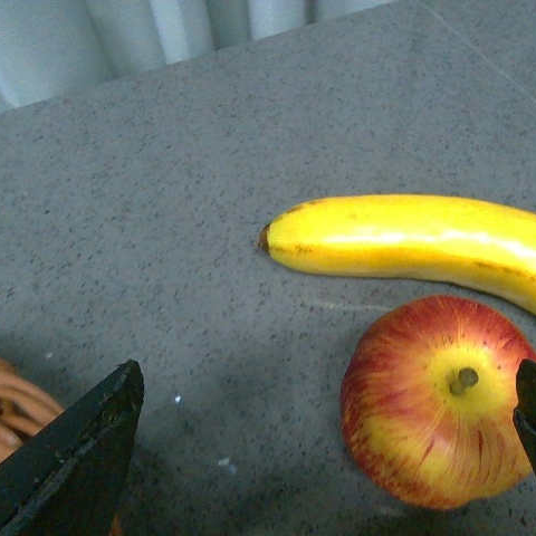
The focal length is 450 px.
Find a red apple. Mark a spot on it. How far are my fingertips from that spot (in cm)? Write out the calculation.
Where the fingertips would meet: at (321, 368), depth ≈ 10.2 cm
Red apple: at (439, 404), depth ≈ 13.3 cm
Forward = object depth - fingertip depth = 13.3 - 10.2 = 3.1 cm
Right of the fingertips ≈ 3.8 cm
Down from the fingertips ≈ 1.8 cm
Distance = √(forward² + right² + down²) = √(3.1² + 3.8² + 1.8²) = 5.2 cm
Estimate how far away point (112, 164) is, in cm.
28.6
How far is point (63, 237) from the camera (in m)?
0.255
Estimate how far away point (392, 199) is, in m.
0.214
